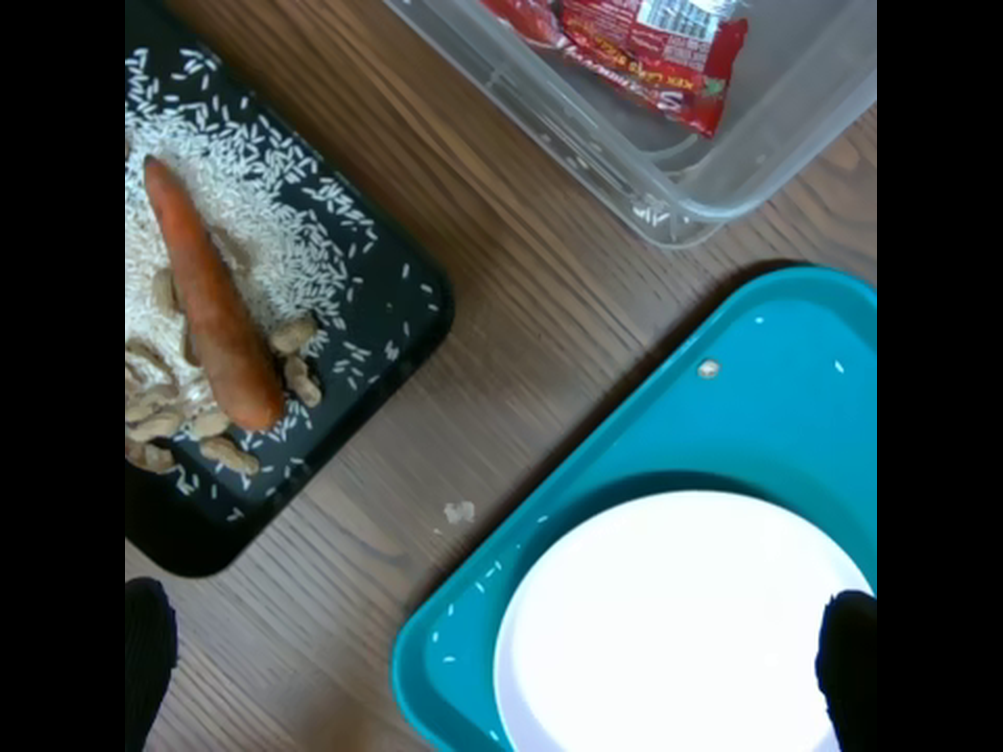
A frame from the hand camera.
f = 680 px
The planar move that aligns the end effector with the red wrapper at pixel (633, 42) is 54 mm to the right and 74 mm up.
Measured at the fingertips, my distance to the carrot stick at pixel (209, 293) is 252 mm.
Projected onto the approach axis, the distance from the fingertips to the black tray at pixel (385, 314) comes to 228 mm.
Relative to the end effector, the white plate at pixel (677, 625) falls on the right.
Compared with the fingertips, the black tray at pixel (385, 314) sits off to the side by 54 mm to the left.
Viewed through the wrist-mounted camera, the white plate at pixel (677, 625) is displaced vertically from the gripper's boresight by 183 mm down.
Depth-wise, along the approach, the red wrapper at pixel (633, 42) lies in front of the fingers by 235 mm.
